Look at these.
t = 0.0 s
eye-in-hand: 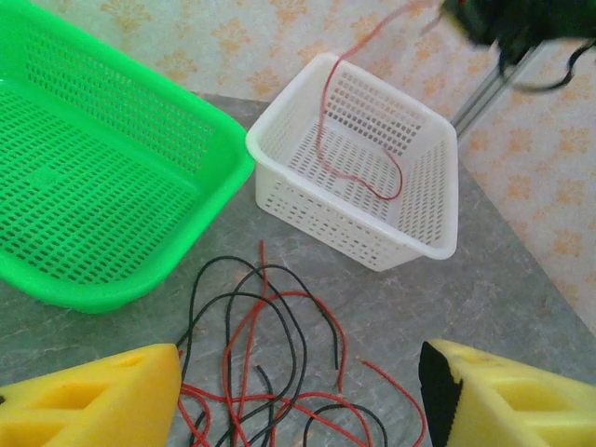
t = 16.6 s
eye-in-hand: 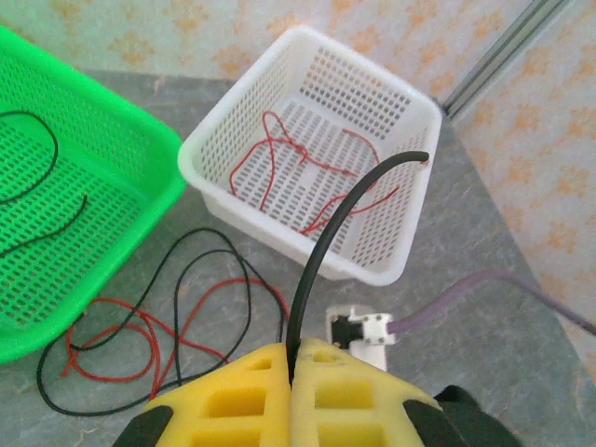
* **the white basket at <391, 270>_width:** 26.7 cm.
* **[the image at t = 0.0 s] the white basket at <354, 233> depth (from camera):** 42.2 cm.
